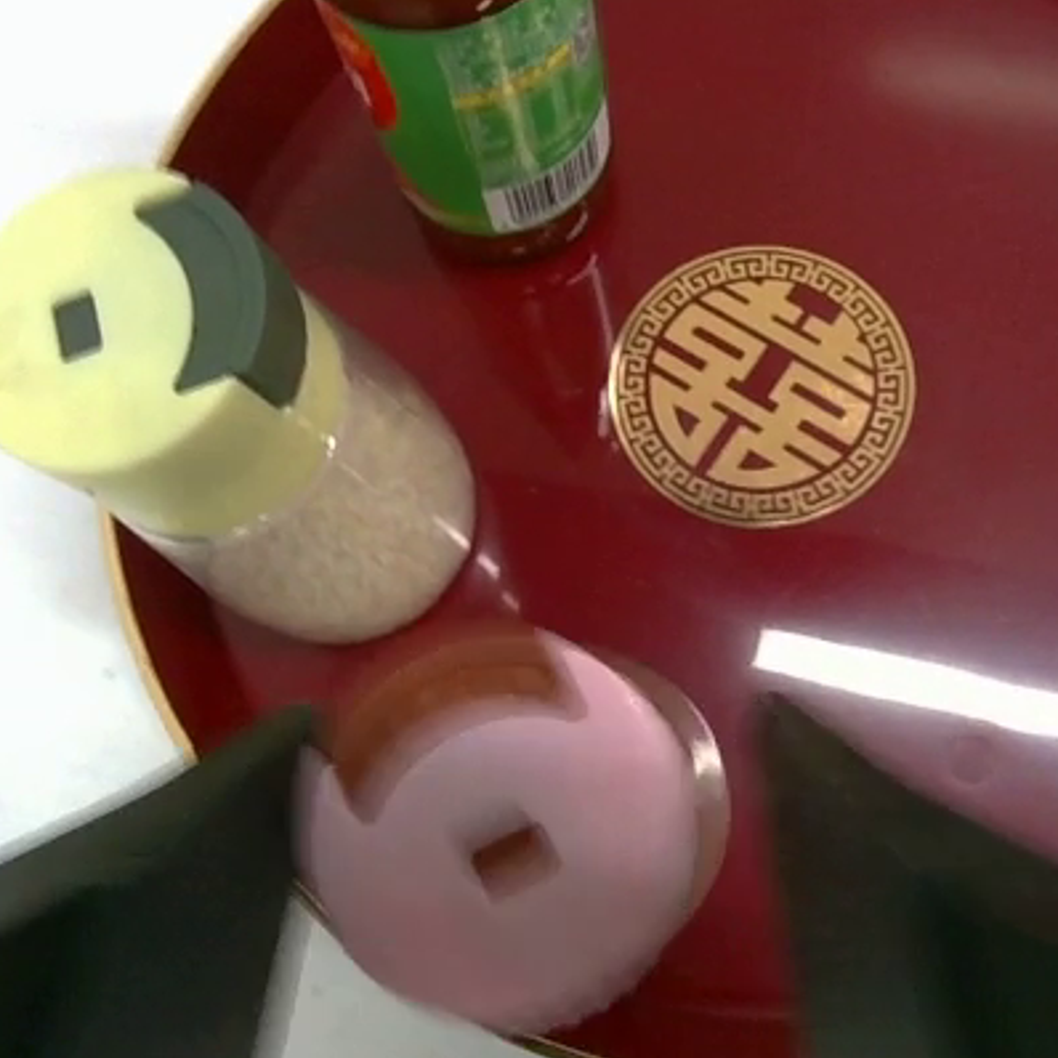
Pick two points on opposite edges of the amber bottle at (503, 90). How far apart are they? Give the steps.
True size ≈ 4.9 cm
Endpoints: (366, 103), (605, 81)
Size in pixels = √((605 − 366)² + (103 − 81)²) = 240 px
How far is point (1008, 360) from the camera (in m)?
0.240
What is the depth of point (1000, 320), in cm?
24.3
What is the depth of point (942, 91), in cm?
25.6
